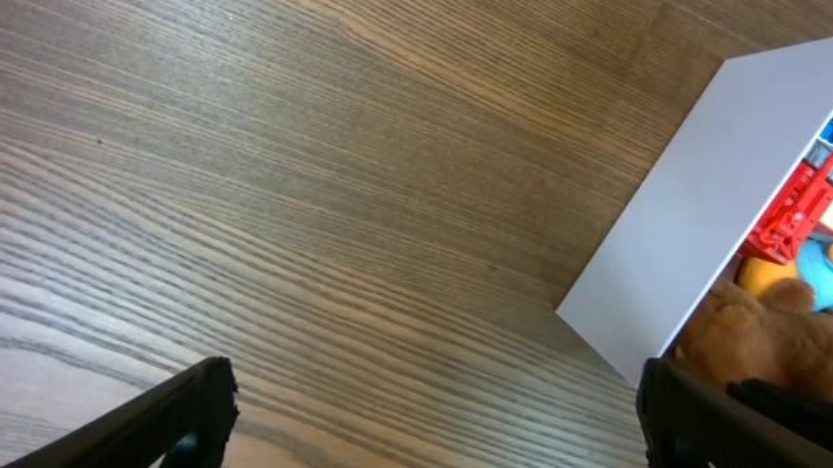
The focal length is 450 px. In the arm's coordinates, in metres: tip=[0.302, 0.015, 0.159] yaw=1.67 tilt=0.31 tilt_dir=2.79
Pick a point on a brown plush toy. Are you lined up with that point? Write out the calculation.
Brown plush toy: pixel (773, 342)
Going straight down, the gripper lands at: (396, 228)
Gap right in the picture ≈ 0.203 m
Gap up in the picture ≈ -0.056 m
Picture right, in the arm's axes = (cos(yaw), sin(yaw)) = (cos(1.67), sin(1.67)) = (-0.099, 0.995)
Picture up, in the arm's axes = (-sin(yaw), cos(yaw)) = (-0.995, -0.099)
Move = gap right · picture right + gap up · picture up = 0.203 · (-0.099, 0.995) + (-0.056) · (-0.995, -0.099) = (0.036, 0.208) m
Goal = tip + move = (0.302, 0.015) + (0.036, 0.208) = (0.338, 0.223) m
Length of the move = √(0.036² + 0.208²) = 0.211 m
Lined up (within 0.02 m)? 0.211 ≥ 0.02, so no
